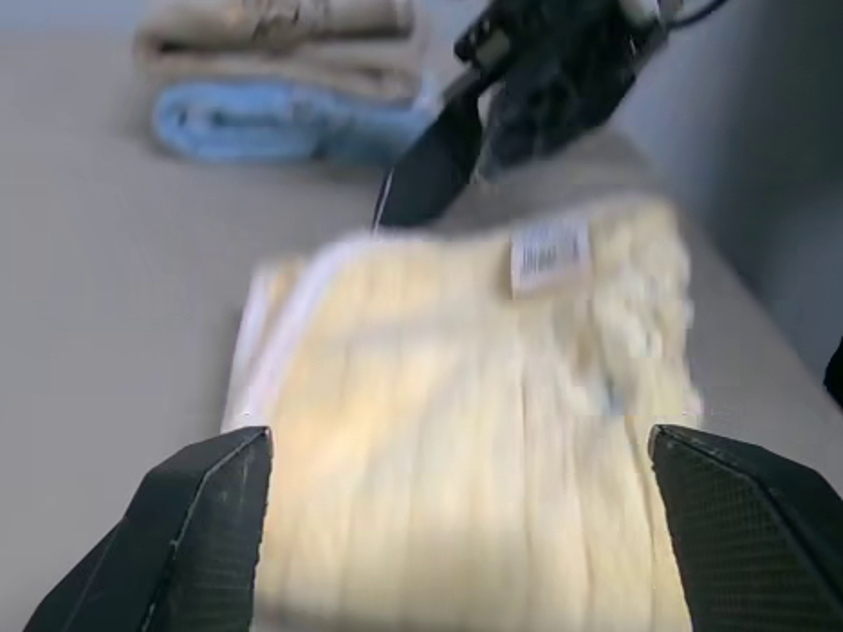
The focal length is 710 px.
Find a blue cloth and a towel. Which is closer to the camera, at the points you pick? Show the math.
Blue cloth: at (210, 120), depth ≈ 39.1 cm
Towel: at (463, 394), depth ≈ 19.6 cm
Compare the depths: 19.6 < 39.1
Closer to the camera: towel
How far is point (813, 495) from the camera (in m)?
0.07
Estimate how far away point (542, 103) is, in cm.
25.1
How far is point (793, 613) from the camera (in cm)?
6.8
